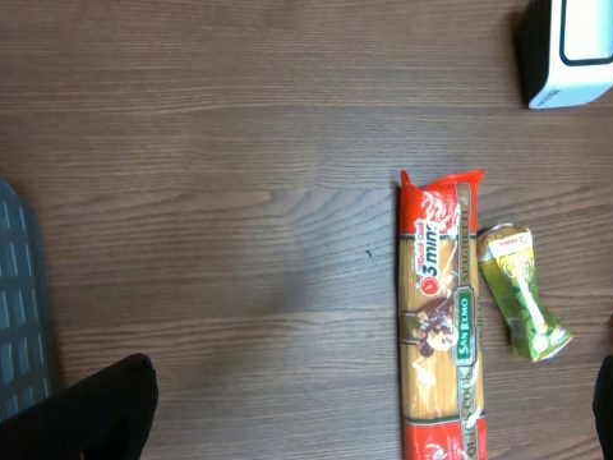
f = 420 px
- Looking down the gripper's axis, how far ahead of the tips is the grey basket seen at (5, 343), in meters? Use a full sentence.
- The approach depth from the fingertips to the grey basket seen at (5, 343) is about 0.152m.
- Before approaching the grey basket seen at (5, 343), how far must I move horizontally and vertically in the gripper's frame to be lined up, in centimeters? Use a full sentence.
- To line the gripper up with the grey basket seen at (5, 343) in its own frame, it should move 25.2cm to the left and 12.5cm down.
